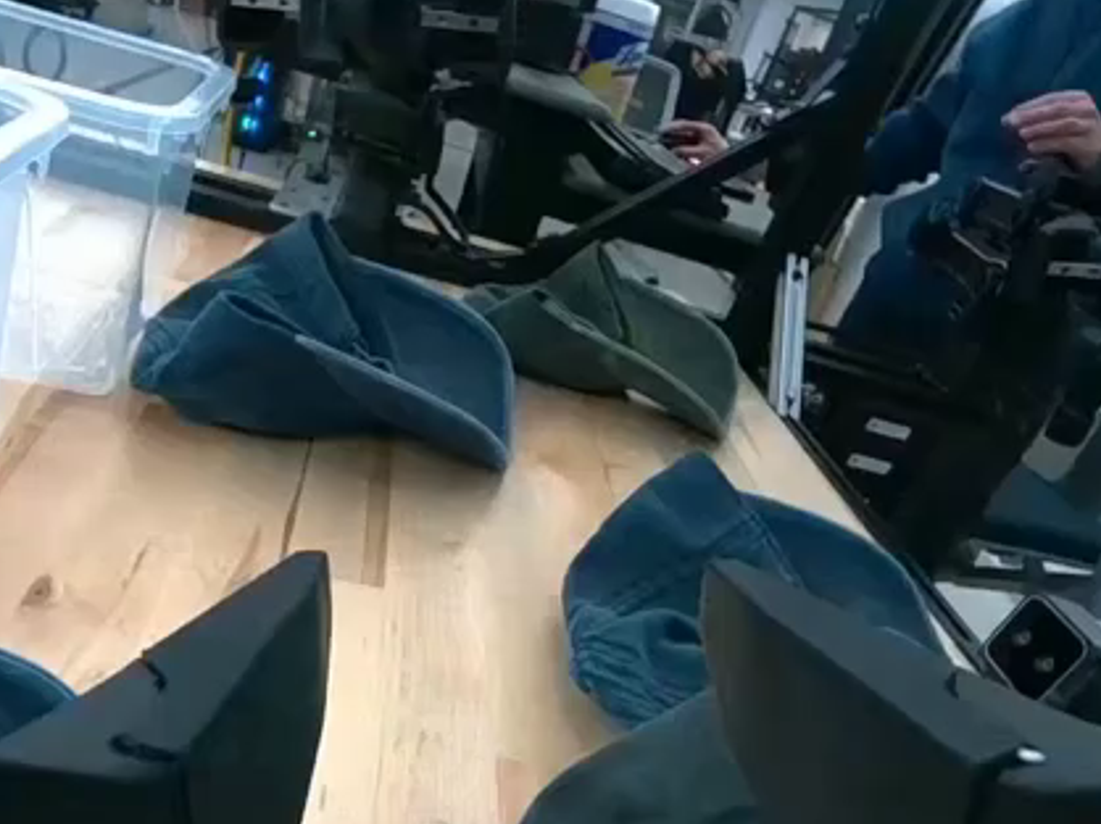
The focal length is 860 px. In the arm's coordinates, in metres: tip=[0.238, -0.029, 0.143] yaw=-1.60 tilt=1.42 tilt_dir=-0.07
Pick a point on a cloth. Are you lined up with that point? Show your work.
Cloth: pixel (304, 346)
Where the gripper would land if lowered vertically: below the picture
Gap right in the picture ≈ -0.055 m
Gap up in the picture ≈ 0.298 m
Picture right, in the arm's axes = (cos(yaw), sin(yaw)) = (cos(-1.60), sin(-1.60)) = (-0.029, -1.000)
Picture up, in the arm's axes = (-sin(yaw), cos(yaw)) = (1.000, -0.029)
Move = gap right × picture right + gap up × picture up = -0.055 × (-0.029, -1.000) + 0.298 × (1.000, -0.029) = (0.300, 0.046) m
Goal = tip + move = (0.238, -0.029) + (0.300, 0.046) = (0.538, 0.017) m
Length of the move = √(0.300² + 0.046²) = 0.304 m
Lined up (within 0.02 m)? 0.304 ≥ 0.02, so no
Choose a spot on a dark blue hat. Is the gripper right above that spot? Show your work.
Dark blue hat: pixel (686, 525)
Where the gripper would land if lowered vertically: below the picture
Gap right in the picture ≈ 0.131 m
Gap up in the picture ≈ 0.233 m
Picture right, in the arm's axes = (cos(yaw), sin(yaw)) = (cos(-1.60), sin(-1.60)) = (-0.029, -1.000)
Picture up, in the arm's axes = (-sin(yaw), cos(yaw)) = (1.000, -0.029)
Move = gap right × picture right + gap up × picture up = 0.131 × (-0.029, -1.000) + 0.233 × (1.000, -0.029) = (0.229, -0.138) m
Goal = tip + move = (0.238, -0.029) + (0.229, -0.138) = (0.467, -0.167) m
Length of the move = √(0.229² + (-0.138)²) = 0.267 m
Lined up (within 0.02 m)? 0.267 ≥ 0.02, so no
